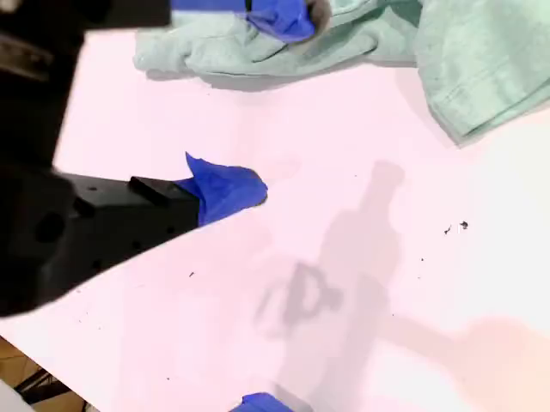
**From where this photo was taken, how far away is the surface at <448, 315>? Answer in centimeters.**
Roughly 15.5 cm.

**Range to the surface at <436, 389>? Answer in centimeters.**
Roughly 15.5 cm.

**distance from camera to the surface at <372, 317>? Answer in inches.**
Roughly 6.9 in.

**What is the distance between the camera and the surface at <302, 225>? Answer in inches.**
Roughly 7.9 in.

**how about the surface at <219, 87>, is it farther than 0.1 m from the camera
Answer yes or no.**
Yes.

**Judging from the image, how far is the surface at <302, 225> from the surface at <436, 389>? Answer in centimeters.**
Roughly 10.5 cm.

